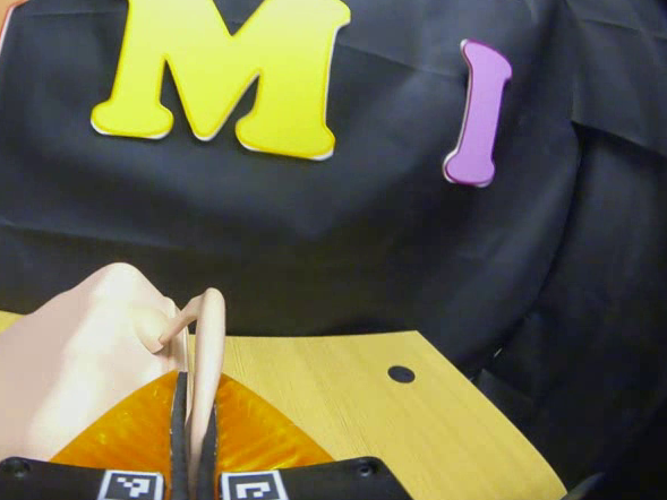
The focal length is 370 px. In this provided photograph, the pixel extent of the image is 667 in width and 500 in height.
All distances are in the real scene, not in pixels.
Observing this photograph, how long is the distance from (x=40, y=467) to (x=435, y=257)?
0.658 metres

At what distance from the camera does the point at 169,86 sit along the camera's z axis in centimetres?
36.5

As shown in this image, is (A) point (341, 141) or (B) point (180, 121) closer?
(B) point (180, 121)

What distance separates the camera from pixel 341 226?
1.770 ft

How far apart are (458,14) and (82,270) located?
2.599ft

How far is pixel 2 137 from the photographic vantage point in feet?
0.935

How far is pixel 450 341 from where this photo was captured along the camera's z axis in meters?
0.783

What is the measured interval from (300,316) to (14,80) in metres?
0.588

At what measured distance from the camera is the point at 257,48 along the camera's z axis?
1.278 feet

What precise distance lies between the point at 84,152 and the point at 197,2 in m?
0.273

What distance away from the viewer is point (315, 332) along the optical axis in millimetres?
619

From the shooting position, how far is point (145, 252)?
16.90 inches

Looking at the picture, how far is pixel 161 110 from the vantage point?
1.221 feet

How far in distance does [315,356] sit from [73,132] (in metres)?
0.528

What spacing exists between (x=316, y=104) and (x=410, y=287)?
1.305 ft

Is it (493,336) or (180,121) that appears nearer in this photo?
(180,121)

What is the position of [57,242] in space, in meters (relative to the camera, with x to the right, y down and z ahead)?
(-0.358, -0.005, 0.369)

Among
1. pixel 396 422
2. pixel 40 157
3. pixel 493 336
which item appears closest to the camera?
pixel 40 157

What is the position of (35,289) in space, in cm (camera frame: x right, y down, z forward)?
(-41.0, 7.5, 37.6)

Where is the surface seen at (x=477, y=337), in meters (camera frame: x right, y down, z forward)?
(0.375, 0.242, 0.826)

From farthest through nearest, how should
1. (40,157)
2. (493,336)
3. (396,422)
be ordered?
(493,336)
(396,422)
(40,157)

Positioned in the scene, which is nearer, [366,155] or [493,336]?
[366,155]

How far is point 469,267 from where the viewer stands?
2.309 feet
